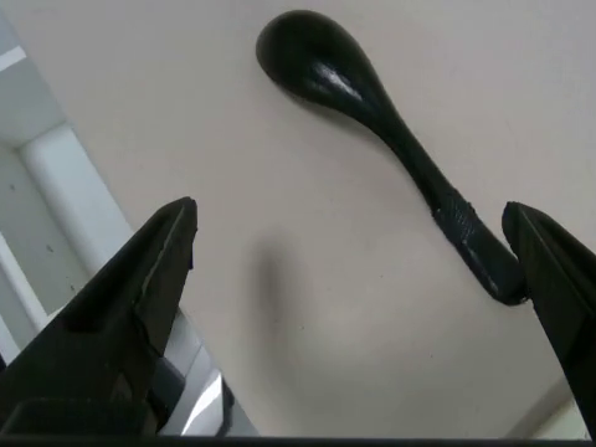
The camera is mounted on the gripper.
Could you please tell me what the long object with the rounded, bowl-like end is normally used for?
Eating or stirring food

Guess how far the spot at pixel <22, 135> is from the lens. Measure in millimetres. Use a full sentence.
By my estimate, the spot at pixel <22, 135> is 579 mm from the camera.

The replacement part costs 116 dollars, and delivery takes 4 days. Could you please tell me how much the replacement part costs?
The replacement part costs 116 dollars.

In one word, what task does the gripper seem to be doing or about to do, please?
Grasping

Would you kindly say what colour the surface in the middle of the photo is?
Pale beige or off-white

